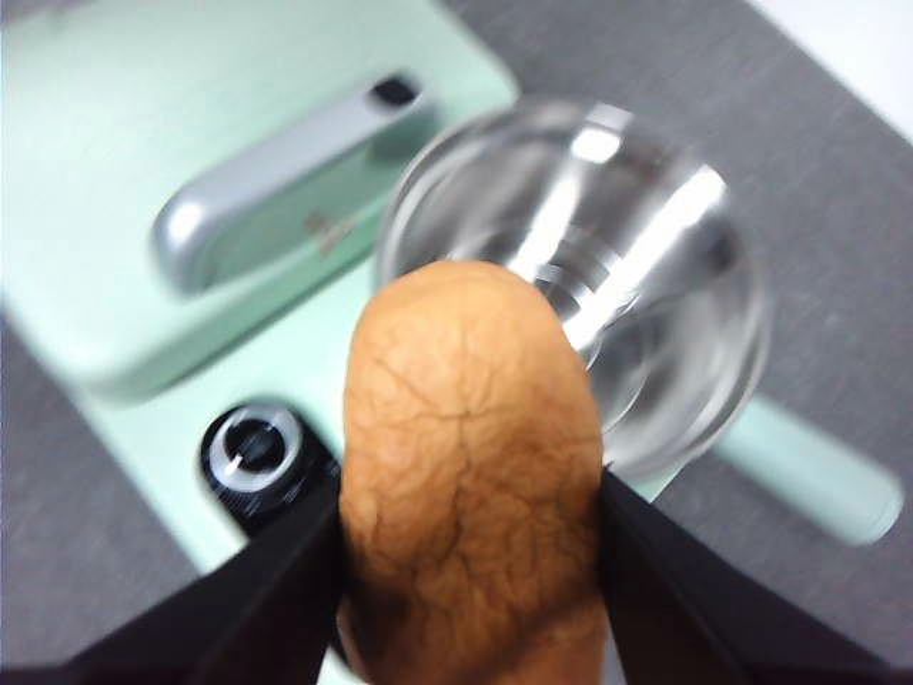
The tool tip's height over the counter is 0.22 m.
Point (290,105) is 0.09 m above the counter.
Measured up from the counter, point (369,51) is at 0.09 m.
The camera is 0.35 m above the counter.
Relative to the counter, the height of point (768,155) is 0.00 m.
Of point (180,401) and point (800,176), point (800,176) is lower.
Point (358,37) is 0.09 m above the counter.
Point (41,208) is 0.09 m above the counter.
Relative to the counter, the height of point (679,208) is 0.14 m.
